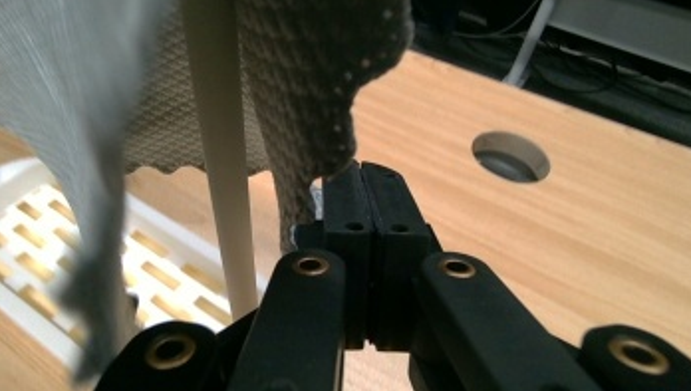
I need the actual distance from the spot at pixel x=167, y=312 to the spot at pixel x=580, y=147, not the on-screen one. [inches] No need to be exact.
11 inches.
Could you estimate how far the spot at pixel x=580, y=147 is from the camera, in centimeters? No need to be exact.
30 centimeters.
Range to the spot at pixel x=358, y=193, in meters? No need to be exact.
0.10 meters.
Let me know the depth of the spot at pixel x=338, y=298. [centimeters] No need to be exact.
6 centimeters.
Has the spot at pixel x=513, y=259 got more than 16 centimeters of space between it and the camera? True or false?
True.
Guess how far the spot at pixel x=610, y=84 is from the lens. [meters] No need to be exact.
1.61 meters.
